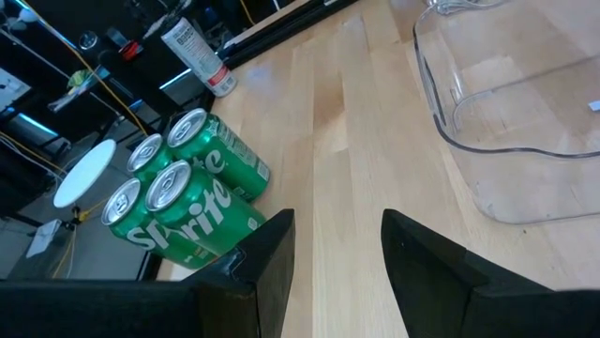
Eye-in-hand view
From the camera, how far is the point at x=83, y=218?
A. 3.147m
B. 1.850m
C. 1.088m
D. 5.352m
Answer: A
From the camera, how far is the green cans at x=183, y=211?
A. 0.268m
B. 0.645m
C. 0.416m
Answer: A
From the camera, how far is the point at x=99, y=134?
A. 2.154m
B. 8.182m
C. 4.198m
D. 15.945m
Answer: C
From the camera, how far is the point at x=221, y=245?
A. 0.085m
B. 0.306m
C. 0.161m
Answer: B
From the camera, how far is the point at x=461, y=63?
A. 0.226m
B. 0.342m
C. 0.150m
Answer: B
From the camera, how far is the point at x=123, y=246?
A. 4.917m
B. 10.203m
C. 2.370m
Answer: C
